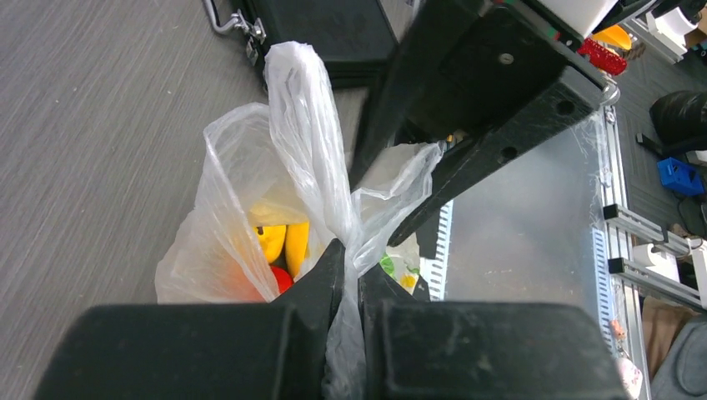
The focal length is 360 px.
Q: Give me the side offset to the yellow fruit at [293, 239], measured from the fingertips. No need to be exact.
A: Left by 6 centimeters.
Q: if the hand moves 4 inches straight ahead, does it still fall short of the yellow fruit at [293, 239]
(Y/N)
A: Y.
